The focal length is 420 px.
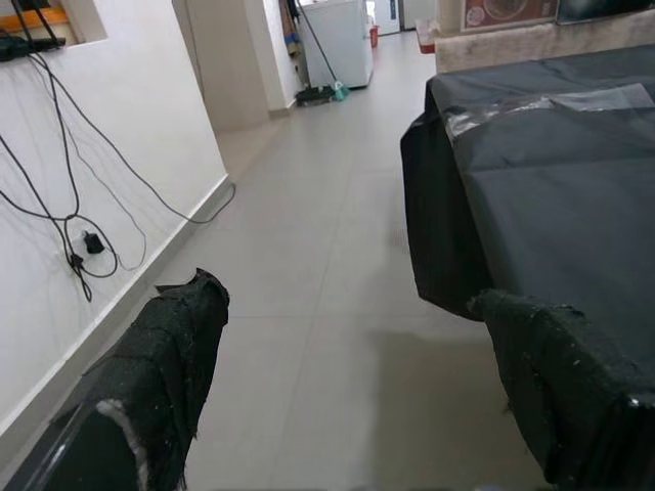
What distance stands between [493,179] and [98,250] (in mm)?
1264

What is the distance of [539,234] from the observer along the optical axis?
9.22 inches

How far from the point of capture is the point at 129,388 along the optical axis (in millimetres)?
61

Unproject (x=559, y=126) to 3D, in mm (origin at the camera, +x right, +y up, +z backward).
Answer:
(200, 103, -361)

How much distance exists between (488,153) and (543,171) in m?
0.052

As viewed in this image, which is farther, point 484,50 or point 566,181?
point 484,50

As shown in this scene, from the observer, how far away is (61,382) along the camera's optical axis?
1.135 metres

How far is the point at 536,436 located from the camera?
0.259 feet

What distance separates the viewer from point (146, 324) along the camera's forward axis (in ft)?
0.246

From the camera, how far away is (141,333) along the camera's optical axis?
0.072 metres

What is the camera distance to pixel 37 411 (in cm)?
106.2

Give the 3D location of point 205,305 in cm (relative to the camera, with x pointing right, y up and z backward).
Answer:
(-2.6, -1.3, -8.8)

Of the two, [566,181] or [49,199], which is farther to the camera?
[49,199]

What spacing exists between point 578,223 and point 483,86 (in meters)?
0.334

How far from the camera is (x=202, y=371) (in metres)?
0.086

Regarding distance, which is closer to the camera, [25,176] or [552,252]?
[552,252]

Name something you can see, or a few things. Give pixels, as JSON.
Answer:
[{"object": "grey tile floor", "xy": [329, 307]}]
